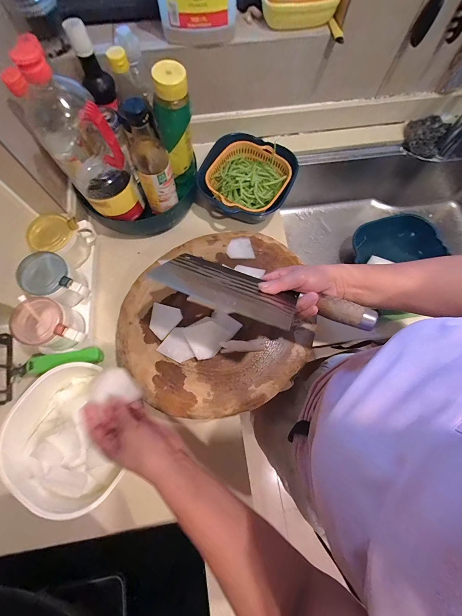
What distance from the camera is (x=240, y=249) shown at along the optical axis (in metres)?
0.510

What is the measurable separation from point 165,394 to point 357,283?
343 mm

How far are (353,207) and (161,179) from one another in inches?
25.94

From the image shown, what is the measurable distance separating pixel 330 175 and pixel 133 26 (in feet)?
1.913

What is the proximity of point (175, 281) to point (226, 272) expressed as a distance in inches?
3.24

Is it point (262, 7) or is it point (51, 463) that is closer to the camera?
point (51, 463)

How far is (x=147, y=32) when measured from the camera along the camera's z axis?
1.670ft

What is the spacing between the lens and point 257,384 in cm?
43.6

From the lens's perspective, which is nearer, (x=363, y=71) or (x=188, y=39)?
(x=188, y=39)

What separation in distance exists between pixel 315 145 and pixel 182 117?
464 mm

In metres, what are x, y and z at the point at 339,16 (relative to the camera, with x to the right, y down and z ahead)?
(0.210, -0.564, 0.503)

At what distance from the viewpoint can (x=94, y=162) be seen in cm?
48.4

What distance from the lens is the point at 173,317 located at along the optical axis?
1.523 ft

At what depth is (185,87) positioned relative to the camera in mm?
411

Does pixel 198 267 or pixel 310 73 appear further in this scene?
pixel 310 73

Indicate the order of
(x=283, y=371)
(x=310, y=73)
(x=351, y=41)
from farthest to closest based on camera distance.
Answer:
(x=351, y=41)
(x=310, y=73)
(x=283, y=371)

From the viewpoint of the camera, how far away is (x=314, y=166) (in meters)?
0.744

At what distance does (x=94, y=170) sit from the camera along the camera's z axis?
0.494 meters

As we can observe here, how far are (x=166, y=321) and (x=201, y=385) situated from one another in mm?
126

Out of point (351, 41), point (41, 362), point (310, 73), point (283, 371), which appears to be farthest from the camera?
point (351, 41)

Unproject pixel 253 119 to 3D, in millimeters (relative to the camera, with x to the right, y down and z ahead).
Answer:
(58, -486, 670)

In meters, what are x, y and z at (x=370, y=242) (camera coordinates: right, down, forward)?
(0.421, -0.197, 0.789)

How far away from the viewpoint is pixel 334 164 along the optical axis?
2.416 feet
